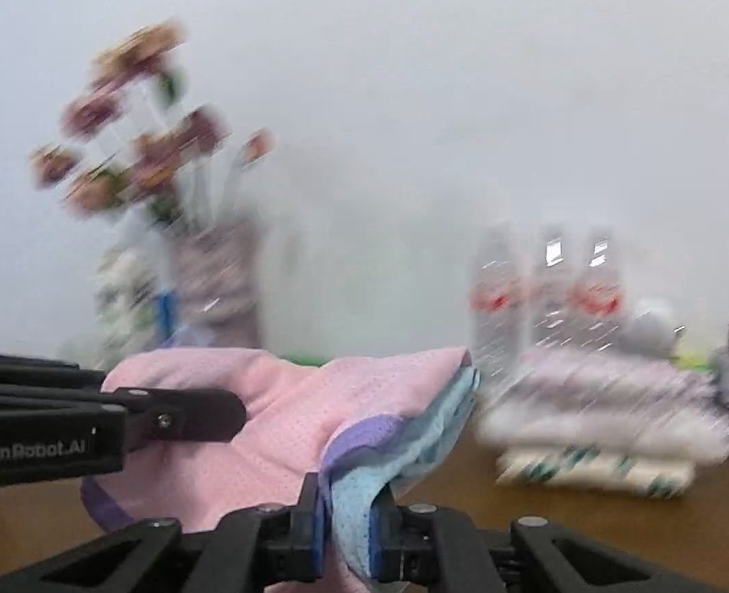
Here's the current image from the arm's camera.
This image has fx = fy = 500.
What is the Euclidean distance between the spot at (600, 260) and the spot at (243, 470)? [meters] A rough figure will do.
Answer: 0.62 meters.
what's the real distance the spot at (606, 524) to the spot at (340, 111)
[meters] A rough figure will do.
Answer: 0.69 meters.
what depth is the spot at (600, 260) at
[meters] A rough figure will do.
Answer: 0.65 meters.
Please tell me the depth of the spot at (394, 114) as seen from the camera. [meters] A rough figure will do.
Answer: 0.76 meters.
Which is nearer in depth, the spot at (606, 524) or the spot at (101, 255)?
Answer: The spot at (606, 524).
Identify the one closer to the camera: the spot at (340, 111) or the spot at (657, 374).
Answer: The spot at (657, 374).
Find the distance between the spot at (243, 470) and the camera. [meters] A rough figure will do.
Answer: 0.16 meters.
